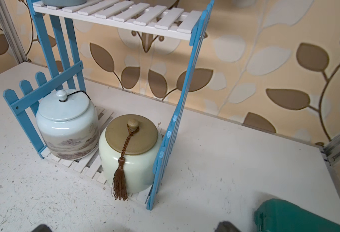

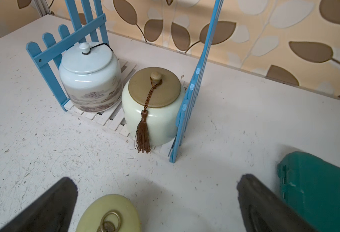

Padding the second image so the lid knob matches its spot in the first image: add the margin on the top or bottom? top
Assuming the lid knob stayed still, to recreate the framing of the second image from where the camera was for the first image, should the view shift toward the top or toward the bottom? toward the bottom
